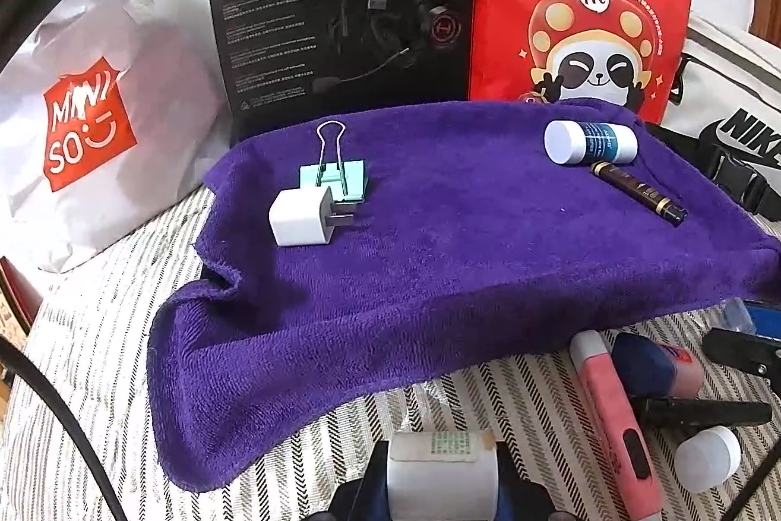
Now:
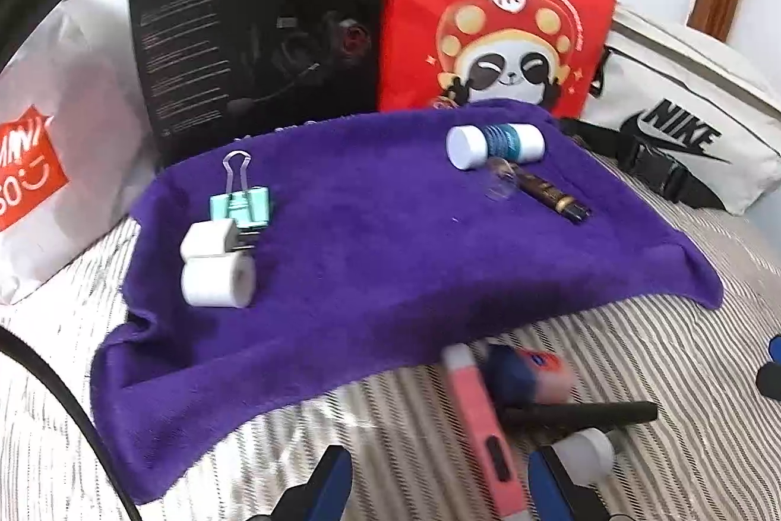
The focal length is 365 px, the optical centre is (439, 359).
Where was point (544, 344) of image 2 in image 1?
[663, 339]
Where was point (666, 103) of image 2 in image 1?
[742, 113]
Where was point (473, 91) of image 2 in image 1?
[563, 89]
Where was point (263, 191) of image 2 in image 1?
[359, 165]
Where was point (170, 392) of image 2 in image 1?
[255, 357]
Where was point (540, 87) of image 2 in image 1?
[625, 90]
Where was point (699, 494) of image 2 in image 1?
out of view
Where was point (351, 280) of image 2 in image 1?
[463, 259]
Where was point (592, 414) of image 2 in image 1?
[717, 412]
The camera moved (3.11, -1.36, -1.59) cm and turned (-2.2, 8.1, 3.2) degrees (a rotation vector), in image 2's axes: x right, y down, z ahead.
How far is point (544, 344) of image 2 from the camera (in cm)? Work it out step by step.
Match in image 1: (663, 339)
Lens distortion: too large to triangulate
Depth by eye ≈ 18.5 cm
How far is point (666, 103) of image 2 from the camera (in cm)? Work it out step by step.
Match in image 1: (742, 113)
Lens distortion: too large to triangulate
Depth by eye ≈ 27.0 cm
